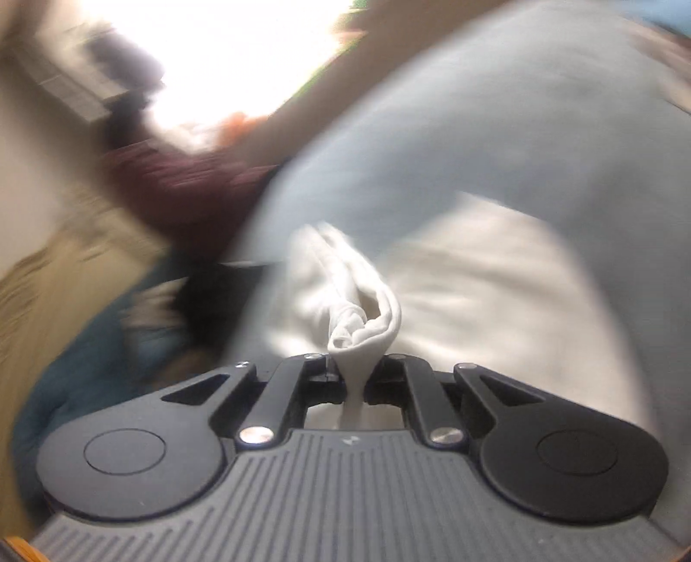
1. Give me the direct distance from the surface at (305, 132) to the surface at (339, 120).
approx 19 cm
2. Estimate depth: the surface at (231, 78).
Maybe 194 cm.
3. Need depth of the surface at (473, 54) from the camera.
Somewhere near 58 cm.
